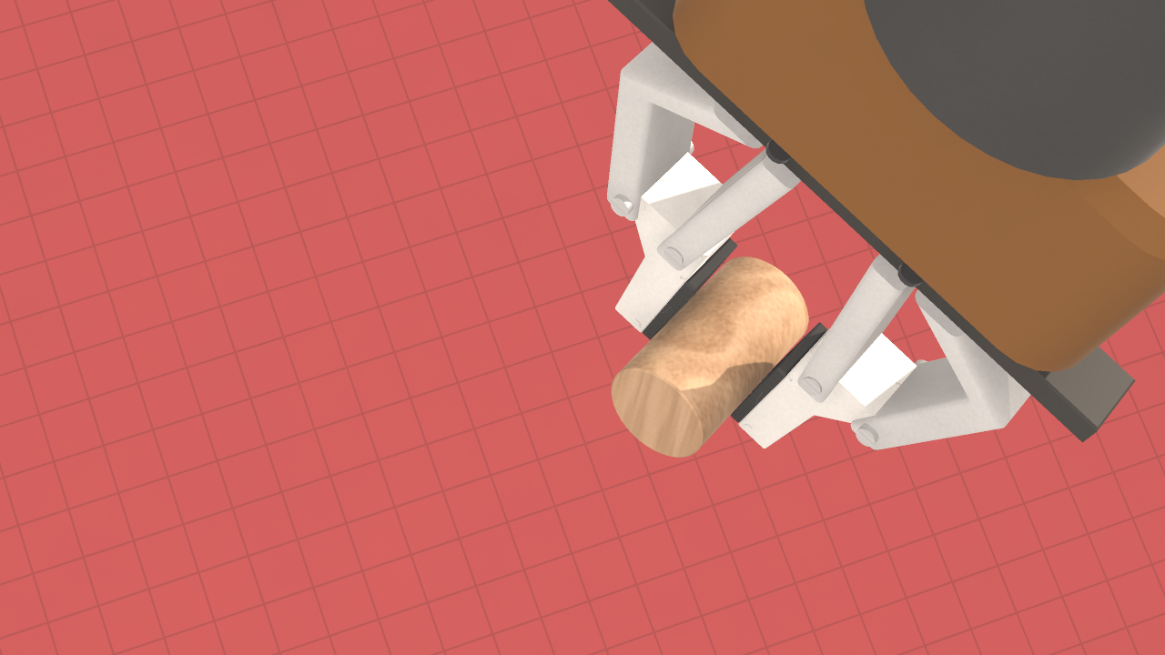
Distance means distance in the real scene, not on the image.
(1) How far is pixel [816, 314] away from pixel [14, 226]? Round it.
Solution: approximately 50 centimetres
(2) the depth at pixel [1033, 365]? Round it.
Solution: approximately 44 centimetres
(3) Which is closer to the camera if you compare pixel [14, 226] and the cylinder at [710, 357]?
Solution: the cylinder at [710, 357]
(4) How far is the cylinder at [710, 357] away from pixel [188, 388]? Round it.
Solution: approximately 97 centimetres
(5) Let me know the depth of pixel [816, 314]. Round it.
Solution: approximately 148 centimetres
